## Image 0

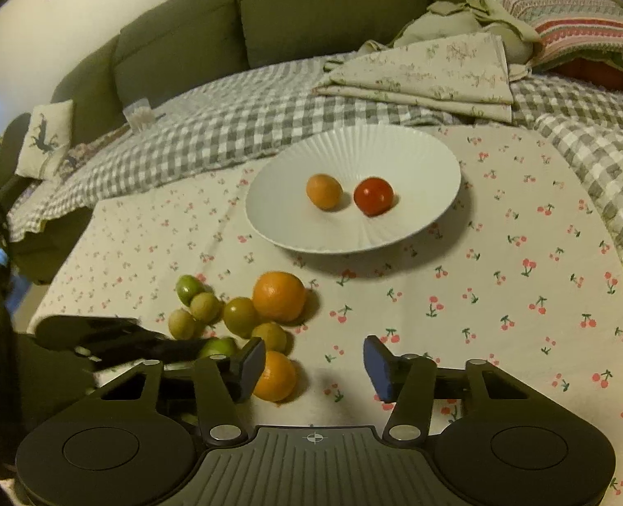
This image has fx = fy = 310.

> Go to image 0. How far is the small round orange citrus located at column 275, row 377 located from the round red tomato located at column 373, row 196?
0.179 m
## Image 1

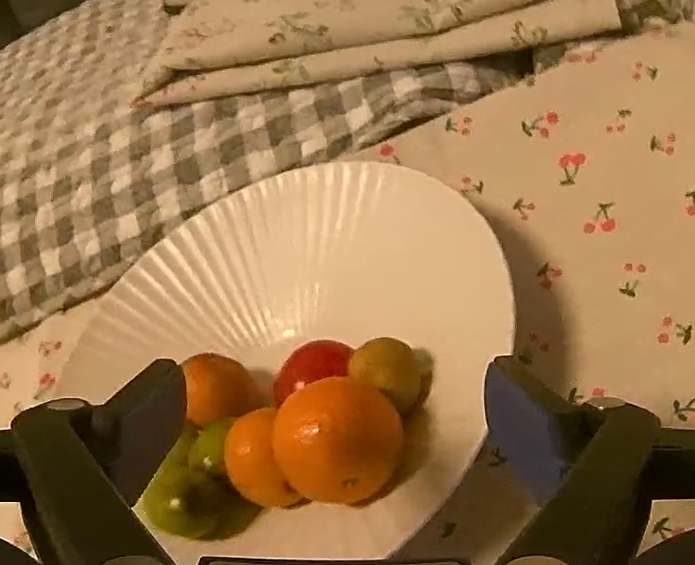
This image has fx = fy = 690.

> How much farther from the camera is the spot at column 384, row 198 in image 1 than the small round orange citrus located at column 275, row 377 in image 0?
0.119 m
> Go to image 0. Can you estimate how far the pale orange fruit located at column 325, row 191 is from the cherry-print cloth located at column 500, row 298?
0.188 m
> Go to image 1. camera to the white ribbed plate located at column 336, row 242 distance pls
0.314 m
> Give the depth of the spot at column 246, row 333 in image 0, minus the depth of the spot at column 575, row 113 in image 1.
-0.073 m
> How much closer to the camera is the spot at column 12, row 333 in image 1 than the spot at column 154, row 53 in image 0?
0.418 m
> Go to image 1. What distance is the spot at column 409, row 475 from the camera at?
0.219 m
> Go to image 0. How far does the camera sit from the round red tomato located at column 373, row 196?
0.275 m
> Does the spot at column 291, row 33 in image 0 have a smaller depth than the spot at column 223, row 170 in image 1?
nope
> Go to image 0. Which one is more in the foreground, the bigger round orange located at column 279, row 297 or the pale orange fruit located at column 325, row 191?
the bigger round orange
